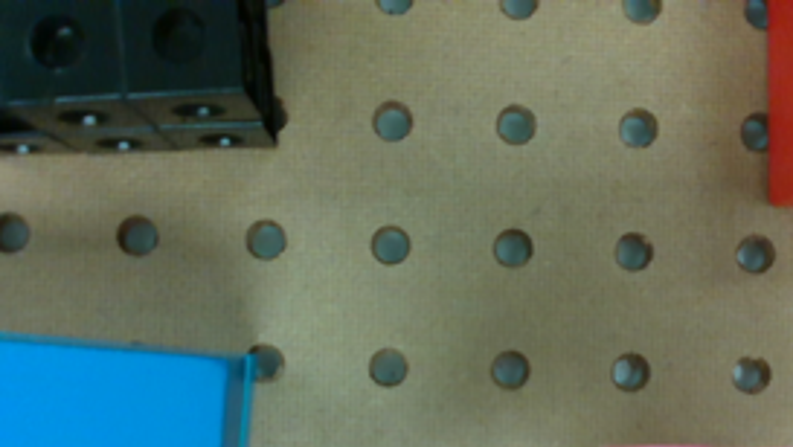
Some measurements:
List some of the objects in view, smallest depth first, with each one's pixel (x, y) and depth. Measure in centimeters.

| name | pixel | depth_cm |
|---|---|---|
| black cube block | [59, 59] | 14.4 |
| black cube block | [187, 62] | 14.5 |
| black cube block | [103, 140] | 16.9 |
| black cube block | [204, 134] | 16.9 |

